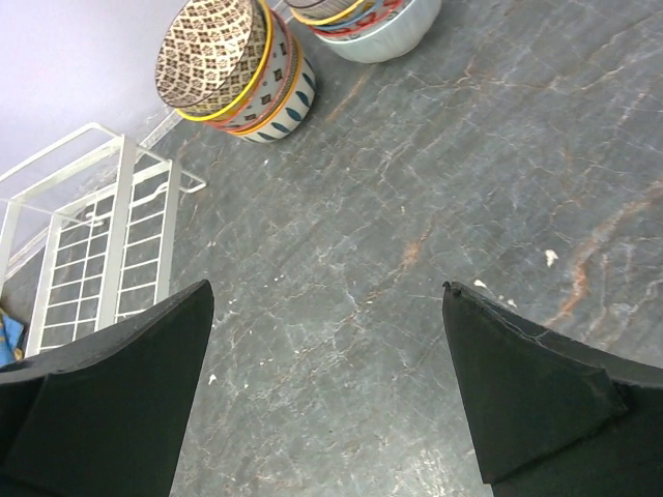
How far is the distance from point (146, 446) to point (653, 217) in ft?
0.915

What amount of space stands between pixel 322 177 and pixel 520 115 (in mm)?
174

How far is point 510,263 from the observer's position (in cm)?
27.1

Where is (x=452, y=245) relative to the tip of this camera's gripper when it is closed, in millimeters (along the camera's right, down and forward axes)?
(90, -20, 147)

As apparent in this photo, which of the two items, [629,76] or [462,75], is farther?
[462,75]

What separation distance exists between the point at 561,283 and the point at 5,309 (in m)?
0.855

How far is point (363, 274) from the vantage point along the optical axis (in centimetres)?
33.2

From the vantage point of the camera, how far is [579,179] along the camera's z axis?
0.261 meters

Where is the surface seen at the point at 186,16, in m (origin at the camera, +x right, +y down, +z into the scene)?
(-0.129, -0.210, 0.359)

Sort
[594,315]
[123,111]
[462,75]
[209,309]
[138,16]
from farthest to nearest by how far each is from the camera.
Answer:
[123,111] > [138,16] > [462,75] > [594,315] > [209,309]

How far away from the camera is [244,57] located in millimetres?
309

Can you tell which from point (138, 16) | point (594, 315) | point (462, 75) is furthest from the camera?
point (138, 16)

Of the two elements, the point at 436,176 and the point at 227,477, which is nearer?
the point at 436,176

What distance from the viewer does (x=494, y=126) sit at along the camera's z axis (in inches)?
11.90

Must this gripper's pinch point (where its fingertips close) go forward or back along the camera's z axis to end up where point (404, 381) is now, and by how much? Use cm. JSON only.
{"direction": "forward", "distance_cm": 14.1}

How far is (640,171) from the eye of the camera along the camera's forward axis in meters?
0.244

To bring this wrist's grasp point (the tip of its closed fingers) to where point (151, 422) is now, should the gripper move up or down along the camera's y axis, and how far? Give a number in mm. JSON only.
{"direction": "down", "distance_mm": 26}

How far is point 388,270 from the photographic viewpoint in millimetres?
319

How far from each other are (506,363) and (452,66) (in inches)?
12.04

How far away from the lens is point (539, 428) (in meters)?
0.082

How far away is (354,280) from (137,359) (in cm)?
25.1

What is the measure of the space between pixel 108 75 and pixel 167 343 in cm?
48.6

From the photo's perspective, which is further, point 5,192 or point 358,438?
point 5,192

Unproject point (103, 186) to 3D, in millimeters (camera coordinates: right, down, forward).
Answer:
(-346, -95, 608)

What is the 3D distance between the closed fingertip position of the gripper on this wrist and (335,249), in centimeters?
20.5

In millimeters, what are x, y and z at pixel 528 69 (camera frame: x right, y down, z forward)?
(148, -134, 299)

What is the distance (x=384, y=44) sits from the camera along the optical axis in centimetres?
31.9
